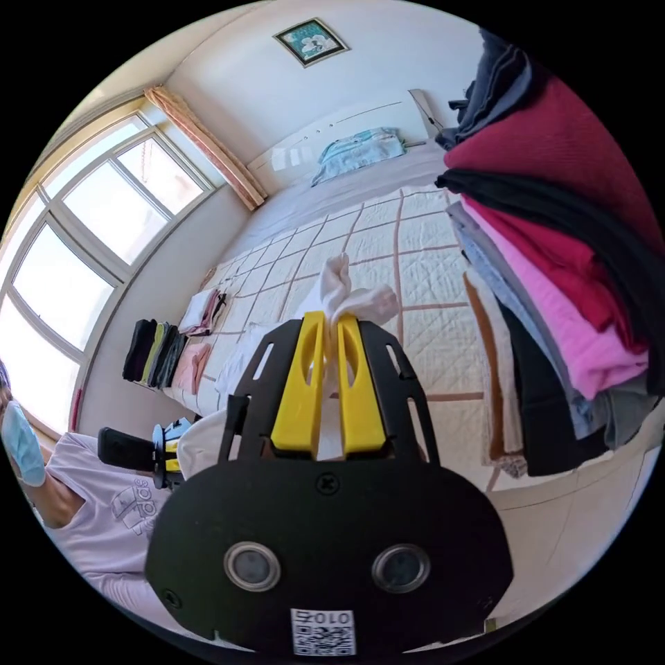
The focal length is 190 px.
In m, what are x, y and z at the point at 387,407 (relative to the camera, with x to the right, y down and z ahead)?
(0.021, 0.026, 0.069)

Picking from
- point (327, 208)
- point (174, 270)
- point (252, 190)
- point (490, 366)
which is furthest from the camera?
point (252, 190)

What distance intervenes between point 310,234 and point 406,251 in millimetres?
497

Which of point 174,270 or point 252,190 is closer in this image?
point 174,270

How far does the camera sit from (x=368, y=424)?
0.214 feet

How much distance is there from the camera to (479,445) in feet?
0.71

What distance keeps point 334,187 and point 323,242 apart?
2.365 feet

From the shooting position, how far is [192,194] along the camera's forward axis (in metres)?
1.33

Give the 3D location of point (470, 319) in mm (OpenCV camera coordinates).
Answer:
(263, -39, 318)

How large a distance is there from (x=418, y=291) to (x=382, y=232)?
0.970 ft

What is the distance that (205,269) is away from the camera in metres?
1.38

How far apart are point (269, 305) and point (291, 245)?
357mm

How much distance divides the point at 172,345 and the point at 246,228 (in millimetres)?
1224

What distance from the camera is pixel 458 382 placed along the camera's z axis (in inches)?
10.93

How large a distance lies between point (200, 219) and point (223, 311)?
4.134ft

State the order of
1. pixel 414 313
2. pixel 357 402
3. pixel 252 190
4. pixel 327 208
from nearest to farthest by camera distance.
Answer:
pixel 357 402
pixel 414 313
pixel 327 208
pixel 252 190

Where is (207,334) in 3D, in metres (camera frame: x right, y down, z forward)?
(-0.594, -0.026, 0.806)

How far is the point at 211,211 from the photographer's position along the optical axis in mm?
1395

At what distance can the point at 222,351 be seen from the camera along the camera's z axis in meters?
0.67

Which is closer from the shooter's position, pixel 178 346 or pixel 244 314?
pixel 244 314

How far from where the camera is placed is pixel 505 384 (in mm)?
175

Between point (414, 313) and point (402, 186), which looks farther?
point (402, 186)

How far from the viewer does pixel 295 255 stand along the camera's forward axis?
2.476 ft
